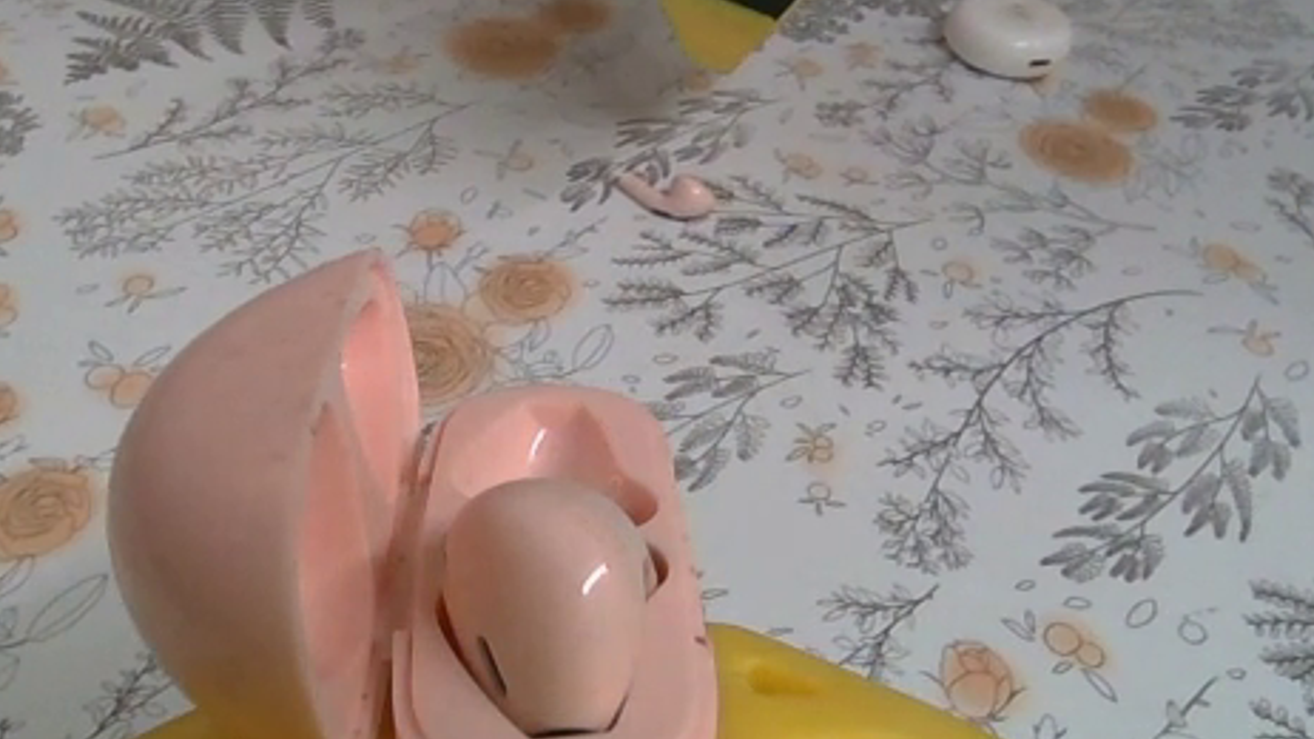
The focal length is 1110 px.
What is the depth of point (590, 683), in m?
0.064
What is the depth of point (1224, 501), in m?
0.288
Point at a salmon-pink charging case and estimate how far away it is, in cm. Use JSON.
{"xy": [282, 510], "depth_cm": 6.2}
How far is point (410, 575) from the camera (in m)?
0.077
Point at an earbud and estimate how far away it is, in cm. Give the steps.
Pixel: (550, 567)
Edges: (550, 478), (550, 734)
Size in the image = 734 − 478 = 256 px
Real size ≈ 1.5 cm
Depth = focal length × real size / size in the image = 1110 × 1.5 / 256 = 6.5 cm
